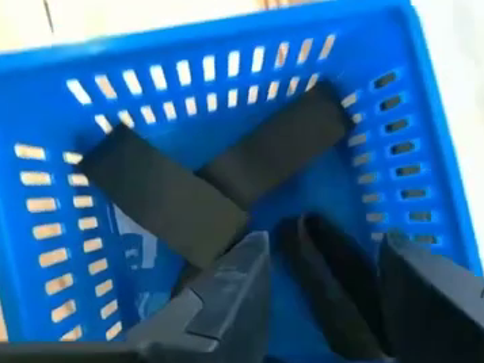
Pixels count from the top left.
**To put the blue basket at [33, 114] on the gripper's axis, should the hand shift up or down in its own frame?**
up

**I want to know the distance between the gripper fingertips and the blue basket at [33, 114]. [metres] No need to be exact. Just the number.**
0.08

